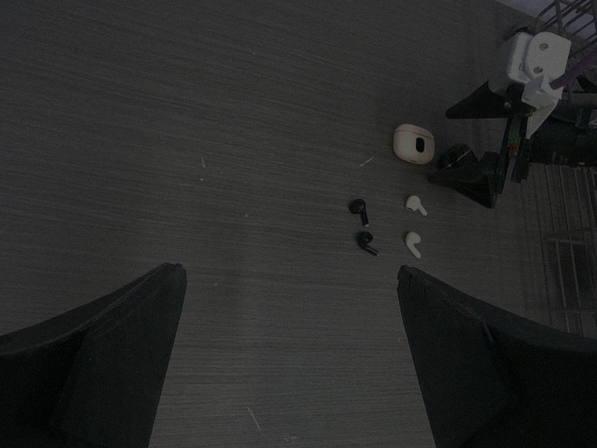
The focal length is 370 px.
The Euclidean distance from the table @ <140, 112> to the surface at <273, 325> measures 240 mm.
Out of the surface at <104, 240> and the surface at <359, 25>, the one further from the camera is the surface at <359, 25>.
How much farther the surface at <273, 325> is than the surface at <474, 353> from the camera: 264 mm.
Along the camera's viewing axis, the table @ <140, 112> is 348 mm out.
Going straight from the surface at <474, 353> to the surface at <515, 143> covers 293 mm.
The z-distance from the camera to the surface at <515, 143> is 316 mm.
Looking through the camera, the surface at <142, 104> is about 350 mm away.
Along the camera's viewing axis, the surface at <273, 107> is 399 mm out.
